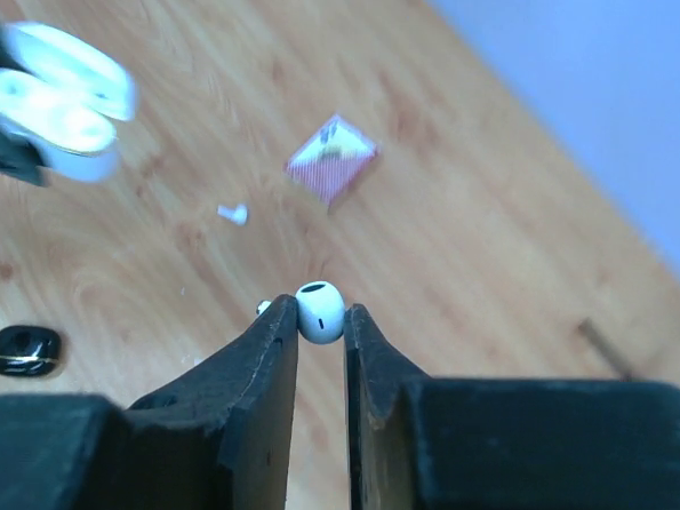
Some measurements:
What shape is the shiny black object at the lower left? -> It is a rectangle with rounded corners.
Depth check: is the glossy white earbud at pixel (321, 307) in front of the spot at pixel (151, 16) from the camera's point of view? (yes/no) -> yes
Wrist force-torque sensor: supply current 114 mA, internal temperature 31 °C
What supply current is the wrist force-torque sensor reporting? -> It is reporting a supply current of 114 mA.
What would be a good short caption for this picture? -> Robot gripper holding a white earbud
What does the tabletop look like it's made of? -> It looks like wood, with a visible grain.
